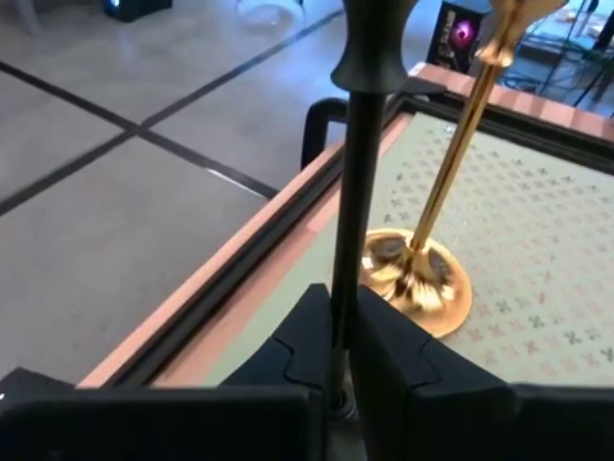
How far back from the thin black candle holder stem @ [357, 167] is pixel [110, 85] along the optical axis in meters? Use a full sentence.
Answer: Seen from the camera, pixel [110, 85] lies further off than the thin black candle holder stem @ [357, 167] by about 2.55 metres.
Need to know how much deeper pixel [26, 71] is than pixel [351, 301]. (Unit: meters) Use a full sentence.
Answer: The additional distance from the camera to pixel [26, 71], beyond pixel [351, 301], is 2.61 metres.
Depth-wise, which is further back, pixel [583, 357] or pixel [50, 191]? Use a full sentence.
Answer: Measured from the camera, the farther of pixel [583, 357] and pixel [50, 191] is pixel [50, 191].
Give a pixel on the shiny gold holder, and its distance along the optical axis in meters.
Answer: [417, 272], 0.21 metres
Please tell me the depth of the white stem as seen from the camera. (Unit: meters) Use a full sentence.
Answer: This image doesn't seem to have a white stem in it.
